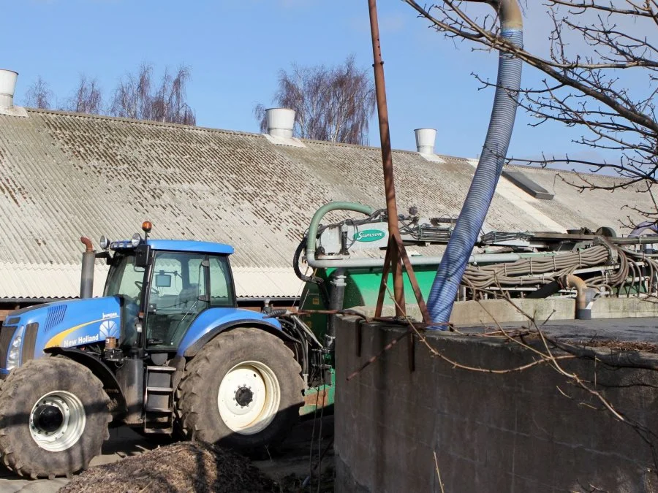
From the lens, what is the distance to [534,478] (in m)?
4.48

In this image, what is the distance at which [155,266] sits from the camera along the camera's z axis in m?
9.86

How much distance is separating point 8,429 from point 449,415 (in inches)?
194

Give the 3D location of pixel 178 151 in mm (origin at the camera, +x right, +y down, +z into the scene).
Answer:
(-4390, -2763, 24475)

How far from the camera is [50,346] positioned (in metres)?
9.18

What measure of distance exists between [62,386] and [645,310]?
7.95 meters

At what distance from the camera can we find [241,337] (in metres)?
9.86

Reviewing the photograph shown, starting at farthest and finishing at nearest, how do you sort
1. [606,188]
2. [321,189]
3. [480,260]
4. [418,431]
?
[321,189] → [480,260] → [418,431] → [606,188]

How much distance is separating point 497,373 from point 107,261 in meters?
6.97

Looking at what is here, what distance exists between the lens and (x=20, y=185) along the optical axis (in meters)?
19.4

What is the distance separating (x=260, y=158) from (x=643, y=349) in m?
21.6

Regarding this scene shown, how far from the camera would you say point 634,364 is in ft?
12.9

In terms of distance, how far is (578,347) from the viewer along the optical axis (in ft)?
14.1

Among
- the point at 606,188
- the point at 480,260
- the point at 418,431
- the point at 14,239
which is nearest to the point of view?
the point at 606,188

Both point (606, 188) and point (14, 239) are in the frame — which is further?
point (14, 239)

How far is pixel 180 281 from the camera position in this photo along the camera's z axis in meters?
10.1

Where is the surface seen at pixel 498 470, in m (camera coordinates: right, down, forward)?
(0.94, 1.25, 4.75)

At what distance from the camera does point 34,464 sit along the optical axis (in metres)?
8.34

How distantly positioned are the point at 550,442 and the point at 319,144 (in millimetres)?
25763

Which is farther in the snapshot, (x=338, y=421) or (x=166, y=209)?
(x=166, y=209)

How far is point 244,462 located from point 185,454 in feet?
2.14

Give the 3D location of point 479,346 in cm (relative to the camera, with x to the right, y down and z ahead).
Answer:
(87, 58, 490)

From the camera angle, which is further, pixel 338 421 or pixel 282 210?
pixel 282 210
